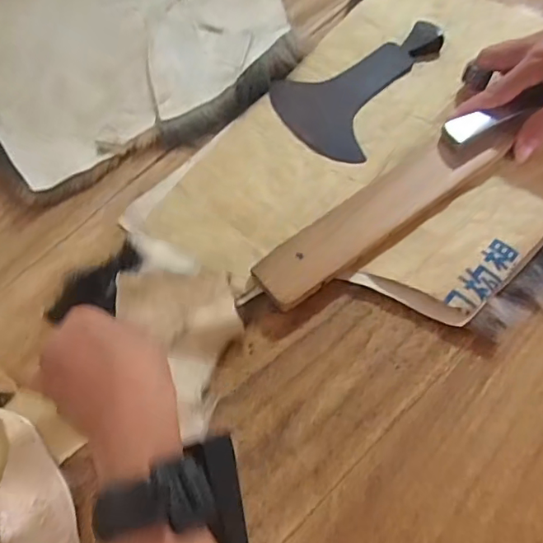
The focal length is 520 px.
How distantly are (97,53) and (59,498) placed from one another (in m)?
0.433

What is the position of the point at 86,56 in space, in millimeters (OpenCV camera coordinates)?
(-184, -209, 559)

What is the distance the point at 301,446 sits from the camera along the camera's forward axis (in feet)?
1.132

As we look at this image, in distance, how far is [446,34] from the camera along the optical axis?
51.6 centimetres

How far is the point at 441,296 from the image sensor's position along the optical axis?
1.248 feet

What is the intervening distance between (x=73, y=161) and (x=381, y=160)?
267mm

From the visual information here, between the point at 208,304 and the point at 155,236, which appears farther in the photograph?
the point at 155,236

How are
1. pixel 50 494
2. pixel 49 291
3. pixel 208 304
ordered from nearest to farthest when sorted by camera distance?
pixel 50 494 → pixel 208 304 → pixel 49 291

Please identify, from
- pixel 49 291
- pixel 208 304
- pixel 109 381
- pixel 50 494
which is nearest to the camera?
pixel 109 381

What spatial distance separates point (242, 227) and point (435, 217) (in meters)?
0.152

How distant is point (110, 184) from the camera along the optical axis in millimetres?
480

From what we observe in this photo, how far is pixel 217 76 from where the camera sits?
1.715 feet

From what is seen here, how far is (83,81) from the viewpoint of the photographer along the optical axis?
52.7cm

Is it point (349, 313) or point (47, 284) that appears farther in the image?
point (47, 284)

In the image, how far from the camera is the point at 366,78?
1.633ft

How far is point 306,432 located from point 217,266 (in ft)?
0.486

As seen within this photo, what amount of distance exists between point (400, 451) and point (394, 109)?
296 mm

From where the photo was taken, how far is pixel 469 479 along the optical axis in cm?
32.6

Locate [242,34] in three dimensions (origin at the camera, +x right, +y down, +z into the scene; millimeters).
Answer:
(-28, -223, 544)

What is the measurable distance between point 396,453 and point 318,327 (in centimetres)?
10.8

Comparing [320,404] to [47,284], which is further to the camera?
[47,284]

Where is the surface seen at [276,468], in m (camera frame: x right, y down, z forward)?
(0.003, 0.135, 0.338)

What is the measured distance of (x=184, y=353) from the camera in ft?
1.219
